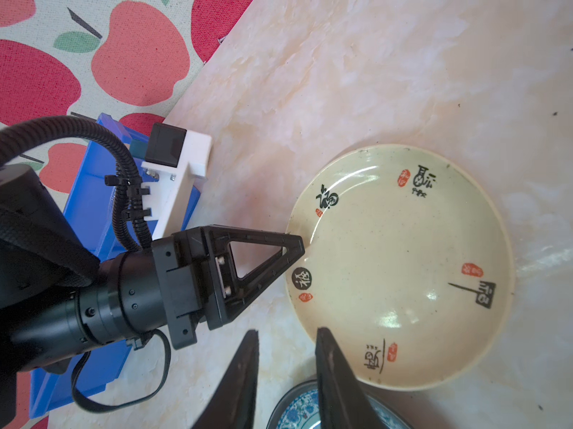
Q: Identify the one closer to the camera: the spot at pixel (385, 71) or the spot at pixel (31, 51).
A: spot at pixel (385, 71)
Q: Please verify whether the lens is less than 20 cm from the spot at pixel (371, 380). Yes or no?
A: Yes
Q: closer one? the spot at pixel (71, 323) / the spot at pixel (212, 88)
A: spot at pixel (71, 323)
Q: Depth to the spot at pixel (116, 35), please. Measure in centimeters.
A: 38.5
